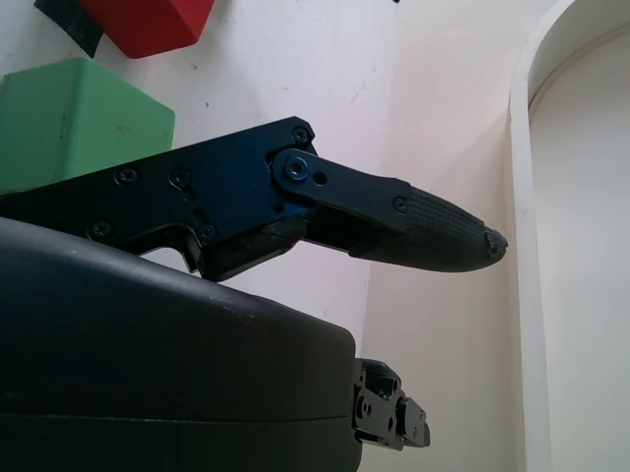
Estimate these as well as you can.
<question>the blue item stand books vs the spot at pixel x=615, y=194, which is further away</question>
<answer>I don't see the blue item stand books anywhere in the frame.</answer>
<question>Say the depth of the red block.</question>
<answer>7.3 in</answer>
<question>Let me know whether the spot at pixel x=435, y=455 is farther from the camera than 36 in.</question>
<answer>no</answer>
